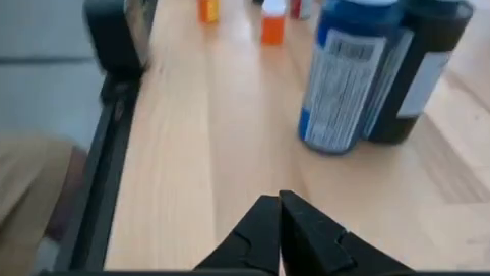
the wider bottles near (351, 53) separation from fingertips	80 mm.
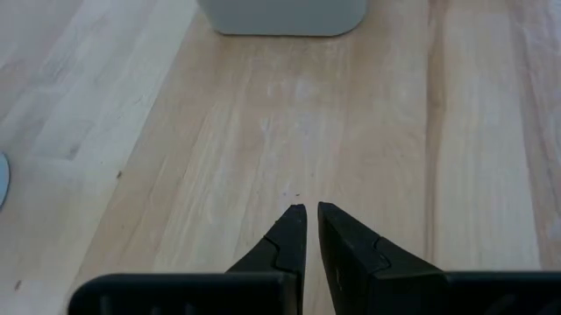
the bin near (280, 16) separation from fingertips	146 mm.
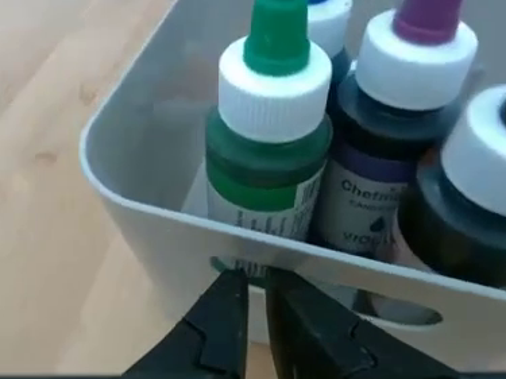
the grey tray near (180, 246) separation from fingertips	20 mm.
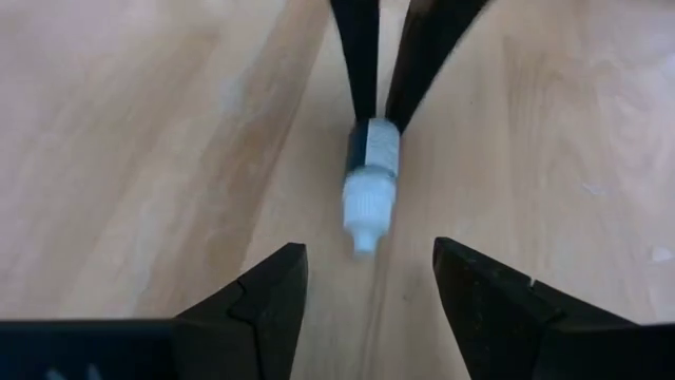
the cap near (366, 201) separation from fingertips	16 mm.
